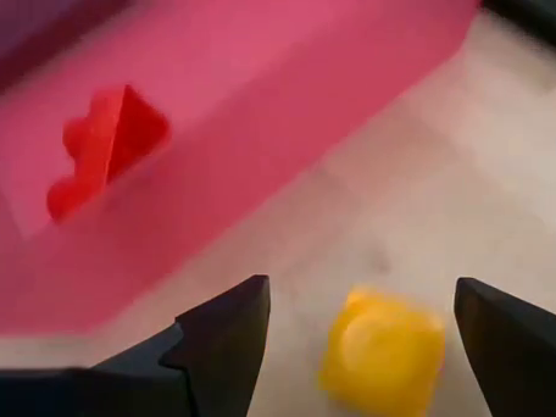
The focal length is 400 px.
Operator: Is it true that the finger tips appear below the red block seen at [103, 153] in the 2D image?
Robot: Yes.
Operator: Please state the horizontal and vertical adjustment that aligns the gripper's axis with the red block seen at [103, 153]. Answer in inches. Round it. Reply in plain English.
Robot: The alignment correction needed for the red block seen at [103, 153] in the end effector's frame is 4 in left and 1 in up.
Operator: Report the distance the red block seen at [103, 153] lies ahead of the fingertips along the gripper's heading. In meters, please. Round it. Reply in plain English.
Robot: The forward offset of the red block seen at [103, 153] from the gripper's fingertips along the gripper's pointing direction is 0.07 m.
